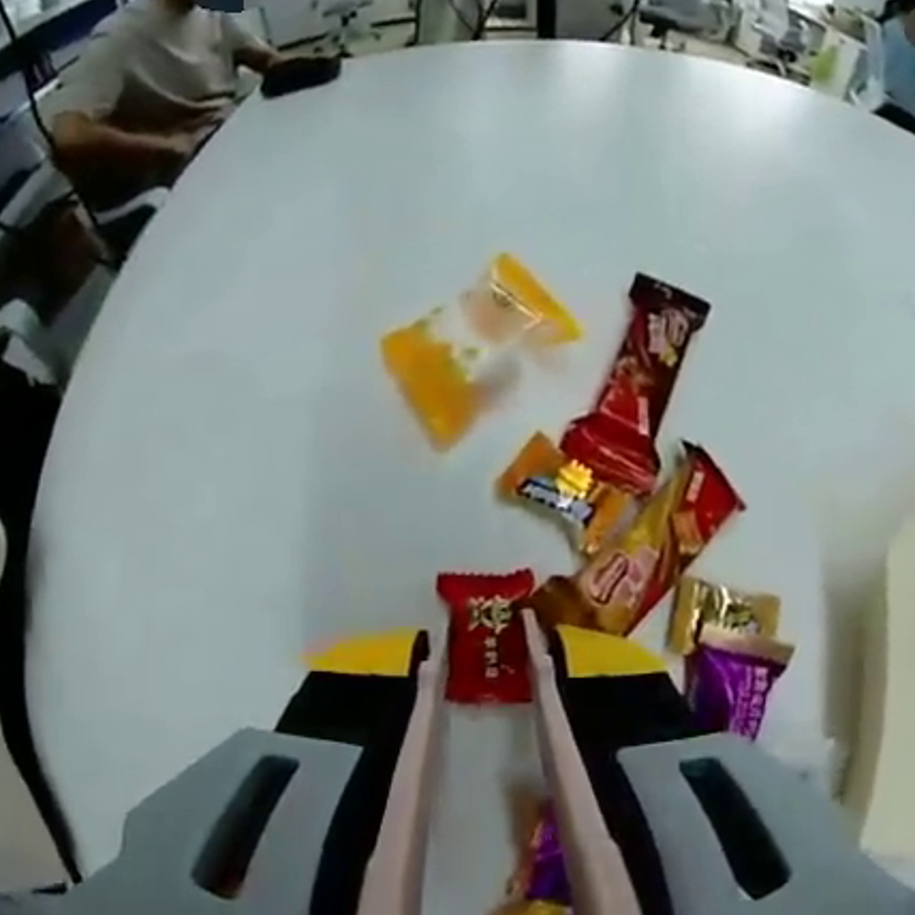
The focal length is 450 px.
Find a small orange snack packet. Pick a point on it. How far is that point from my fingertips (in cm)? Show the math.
Where the fingertips would meet: at (527, 604), depth ≈ 12.8 cm
Small orange snack packet: at (454, 360), depth ≈ 16.7 cm
Forward = object depth − fingertip depth = 16.7 − 12.8 = 3.9 cm
Right of the fingertips ≈ -2.4 cm
Down from the fingertips ≈ -7.7 cm
Distance = √(forward² + right² + down²) = √(3.9² + (-2.4)² + (-7.7)²) = 9.0 cm
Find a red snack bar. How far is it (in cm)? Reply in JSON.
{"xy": [612, 437], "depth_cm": 15.8}
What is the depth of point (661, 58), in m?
0.395
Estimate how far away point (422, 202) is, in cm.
24.0
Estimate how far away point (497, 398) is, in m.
0.177
